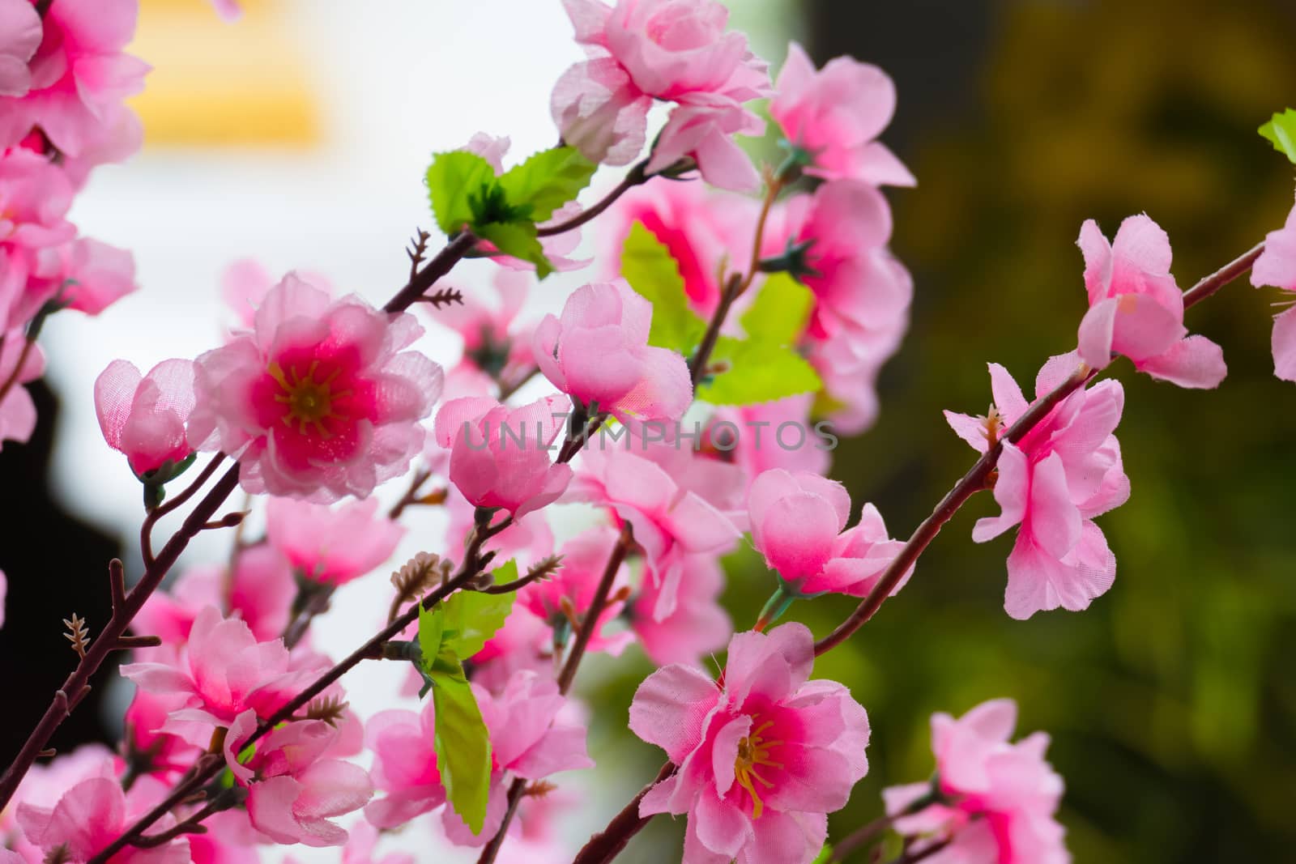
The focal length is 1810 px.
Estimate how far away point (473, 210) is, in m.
0.292
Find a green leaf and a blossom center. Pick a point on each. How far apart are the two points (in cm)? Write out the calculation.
Green leaf: pixel (460, 742), depth ≈ 29.3 cm
Blossom center: pixel (751, 762), depth ≈ 29.5 cm
Offset in the image plane ≈ 4.7 cm
Depth offset = 29.5 − 29.3 = 0.2 cm
Straight-line distance = √(offset in the image plane² + depth offset²) = √(4.7² + 0.2²) = 4.7 cm
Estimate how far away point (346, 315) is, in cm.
27.4
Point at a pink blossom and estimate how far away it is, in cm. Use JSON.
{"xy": [1054, 488], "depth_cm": 27.8}
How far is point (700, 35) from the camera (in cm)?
30.5
